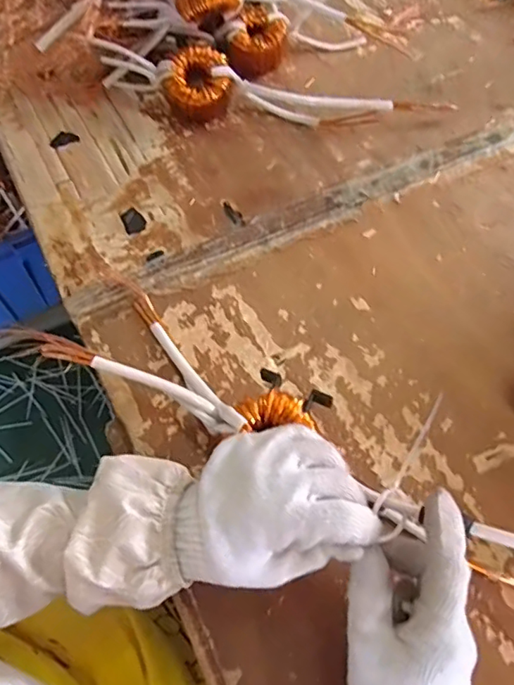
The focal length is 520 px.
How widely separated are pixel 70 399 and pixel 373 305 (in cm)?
94.7

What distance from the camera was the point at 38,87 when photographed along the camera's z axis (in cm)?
64.1

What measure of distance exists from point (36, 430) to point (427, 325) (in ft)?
3.335

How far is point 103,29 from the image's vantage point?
618mm

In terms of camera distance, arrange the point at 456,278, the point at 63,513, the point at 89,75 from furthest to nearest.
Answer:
the point at 89,75
the point at 456,278
the point at 63,513

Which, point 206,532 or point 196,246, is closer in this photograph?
point 206,532

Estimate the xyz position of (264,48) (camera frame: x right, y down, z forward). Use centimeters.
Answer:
(0.9, -36.5, 64.6)

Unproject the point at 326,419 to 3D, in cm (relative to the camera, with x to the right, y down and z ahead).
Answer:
(6.0, 6.6, 45.0)

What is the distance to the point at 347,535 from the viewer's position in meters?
0.293

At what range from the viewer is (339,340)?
0.488 m

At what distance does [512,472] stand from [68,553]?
343mm

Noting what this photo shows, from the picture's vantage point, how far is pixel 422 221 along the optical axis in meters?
0.556

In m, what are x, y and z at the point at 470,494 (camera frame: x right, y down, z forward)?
(0.173, 0.123, 0.422)

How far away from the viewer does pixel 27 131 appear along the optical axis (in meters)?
0.624

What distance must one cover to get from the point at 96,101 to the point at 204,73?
147mm

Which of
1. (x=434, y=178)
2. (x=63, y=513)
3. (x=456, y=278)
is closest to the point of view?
(x=63, y=513)

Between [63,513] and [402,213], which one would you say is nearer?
[63,513]

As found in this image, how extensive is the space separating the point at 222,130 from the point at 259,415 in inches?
15.04

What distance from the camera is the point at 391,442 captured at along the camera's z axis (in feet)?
1.448

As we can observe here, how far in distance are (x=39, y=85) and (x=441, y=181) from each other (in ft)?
1.626

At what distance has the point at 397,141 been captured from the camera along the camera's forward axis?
0.608 metres

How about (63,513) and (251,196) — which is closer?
(63,513)

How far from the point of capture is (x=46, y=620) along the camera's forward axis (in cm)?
43.0
